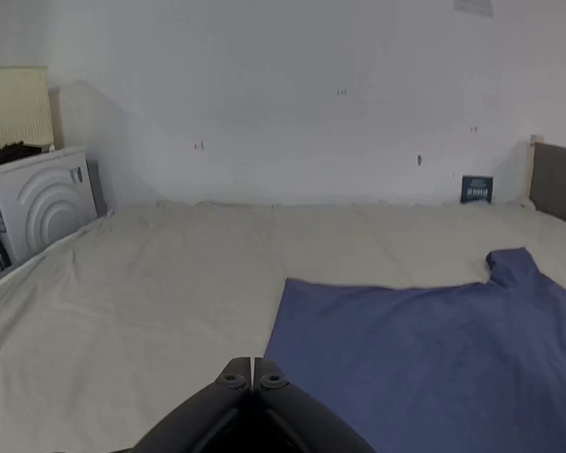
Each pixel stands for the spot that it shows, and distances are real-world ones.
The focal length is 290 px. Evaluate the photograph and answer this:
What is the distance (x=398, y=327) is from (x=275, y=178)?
0.923 meters

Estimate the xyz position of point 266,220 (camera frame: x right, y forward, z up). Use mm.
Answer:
(-53, 940, 21)

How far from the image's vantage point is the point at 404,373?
0.339m

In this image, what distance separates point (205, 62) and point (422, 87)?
0.938m

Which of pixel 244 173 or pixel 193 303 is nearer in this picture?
pixel 193 303

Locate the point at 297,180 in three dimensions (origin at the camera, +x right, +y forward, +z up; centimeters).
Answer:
(6.5, 123.3, 19.9)

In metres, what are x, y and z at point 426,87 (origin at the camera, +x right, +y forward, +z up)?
(0.616, 1.035, 0.583)

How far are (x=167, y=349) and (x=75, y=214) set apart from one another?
1.105m

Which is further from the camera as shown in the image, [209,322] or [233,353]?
[209,322]

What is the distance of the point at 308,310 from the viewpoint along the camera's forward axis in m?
0.480

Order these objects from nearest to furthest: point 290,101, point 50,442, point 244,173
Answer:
point 50,442
point 290,101
point 244,173

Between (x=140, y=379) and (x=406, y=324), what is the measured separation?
0.418 metres

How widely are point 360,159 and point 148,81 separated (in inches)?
40.99

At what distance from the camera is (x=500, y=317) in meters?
0.408

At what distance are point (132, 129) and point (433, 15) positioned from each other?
1498mm

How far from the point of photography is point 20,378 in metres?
0.282

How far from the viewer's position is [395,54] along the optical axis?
1.005 meters

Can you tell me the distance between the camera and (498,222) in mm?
852

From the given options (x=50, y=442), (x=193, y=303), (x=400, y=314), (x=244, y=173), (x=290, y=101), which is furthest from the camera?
(x=244, y=173)

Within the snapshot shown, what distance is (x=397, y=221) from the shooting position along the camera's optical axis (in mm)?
897

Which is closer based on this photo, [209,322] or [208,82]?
[209,322]

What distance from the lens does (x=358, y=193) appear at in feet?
4.001

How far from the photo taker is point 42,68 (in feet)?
3.248
